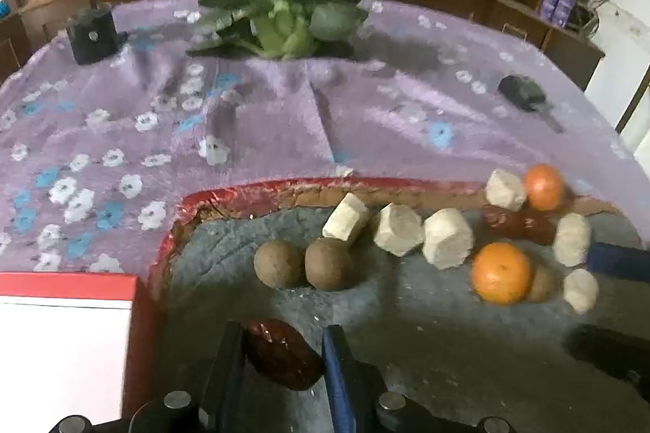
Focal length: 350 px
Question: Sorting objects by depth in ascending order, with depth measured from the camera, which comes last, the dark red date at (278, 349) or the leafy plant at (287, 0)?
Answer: The leafy plant.

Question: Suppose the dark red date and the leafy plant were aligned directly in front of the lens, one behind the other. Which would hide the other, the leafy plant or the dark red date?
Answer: The dark red date.

